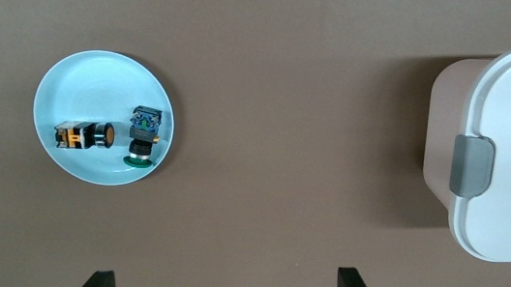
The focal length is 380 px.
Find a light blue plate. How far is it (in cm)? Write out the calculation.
Location: (96, 86)
Opposite edges: (39, 85), (167, 150)
Size in pixels = √((167 - 39)² + (150 - 85)²) = 144 px
Physical size ≈ 18.6 cm
Depth = focal length · physical size / size in pixels = 380 · 18.6 / 144 = 49.1 cm
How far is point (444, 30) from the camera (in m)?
0.488
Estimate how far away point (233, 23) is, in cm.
48.3
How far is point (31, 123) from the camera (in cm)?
51.6
